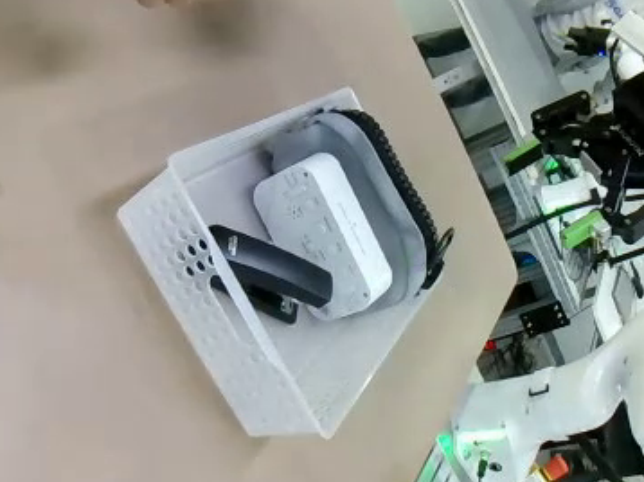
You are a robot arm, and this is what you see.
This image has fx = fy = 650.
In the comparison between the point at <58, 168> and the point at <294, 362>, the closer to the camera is the point at <58, 168>.
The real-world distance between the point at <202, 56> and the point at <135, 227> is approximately 220 millimeters.
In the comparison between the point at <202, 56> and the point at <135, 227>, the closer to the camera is the point at <135, 227>.
